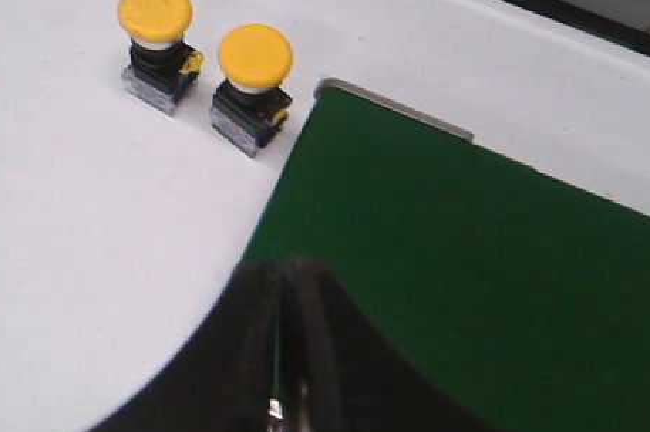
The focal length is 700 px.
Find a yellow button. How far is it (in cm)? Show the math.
Position in the image: (154, 9)
Opposite edges: (118, 12), (192, 12)
Size in pixels = 192 - 118 = 74 px
Physical size ≈ 3.7 cm
Distance from the camera = focal length × physical size / size in pixels = 700 × 3.7 / 74 = 35.0 cm
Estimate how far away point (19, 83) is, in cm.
41.4
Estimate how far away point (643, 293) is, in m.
0.314
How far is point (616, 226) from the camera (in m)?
0.329
